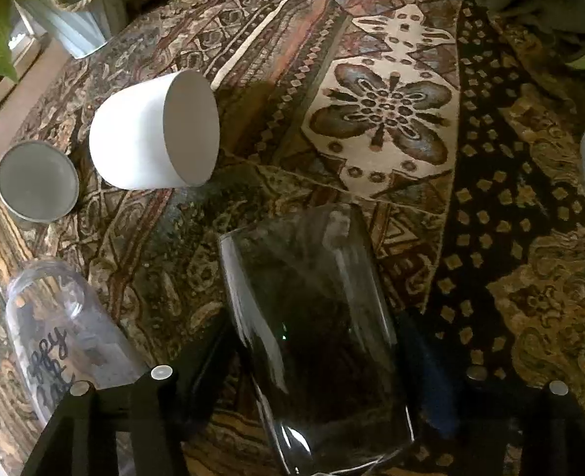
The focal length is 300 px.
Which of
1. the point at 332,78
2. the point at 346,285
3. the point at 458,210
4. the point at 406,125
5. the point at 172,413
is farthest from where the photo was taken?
the point at 332,78

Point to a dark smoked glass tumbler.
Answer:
(313, 339)

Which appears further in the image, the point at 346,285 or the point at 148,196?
the point at 148,196

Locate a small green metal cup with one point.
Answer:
(36,182)

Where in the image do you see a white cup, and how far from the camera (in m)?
[154,132], 0.127 m

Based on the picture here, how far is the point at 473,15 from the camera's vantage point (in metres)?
0.201

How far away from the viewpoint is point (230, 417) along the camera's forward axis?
0.136 m

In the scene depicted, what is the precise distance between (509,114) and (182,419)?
0.266 meters

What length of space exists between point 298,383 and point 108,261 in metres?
0.156

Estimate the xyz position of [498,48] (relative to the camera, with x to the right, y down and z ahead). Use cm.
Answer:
(19.0, -17.9, 19.3)

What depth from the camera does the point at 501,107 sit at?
0.178m

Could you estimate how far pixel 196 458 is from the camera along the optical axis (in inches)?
5.09

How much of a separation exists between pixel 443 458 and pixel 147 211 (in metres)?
0.229

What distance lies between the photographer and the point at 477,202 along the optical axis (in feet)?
0.517

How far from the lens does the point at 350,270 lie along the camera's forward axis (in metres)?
0.094

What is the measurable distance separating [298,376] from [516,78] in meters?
0.281

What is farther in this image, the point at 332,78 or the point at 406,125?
the point at 332,78

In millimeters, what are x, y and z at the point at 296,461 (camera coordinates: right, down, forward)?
(0, 71, 77)

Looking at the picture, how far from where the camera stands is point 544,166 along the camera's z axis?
0.514 ft

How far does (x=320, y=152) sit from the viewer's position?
18.0cm
